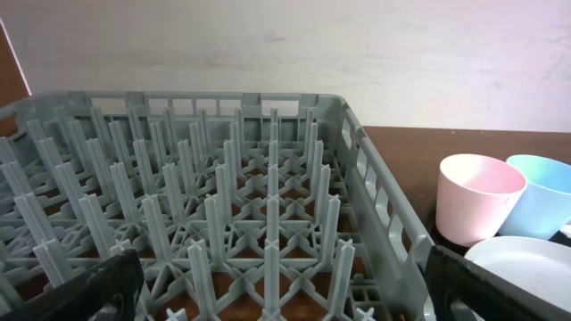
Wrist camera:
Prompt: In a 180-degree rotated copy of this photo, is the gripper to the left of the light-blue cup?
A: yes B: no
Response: B

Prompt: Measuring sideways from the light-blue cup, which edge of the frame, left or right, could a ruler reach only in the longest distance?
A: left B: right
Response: A

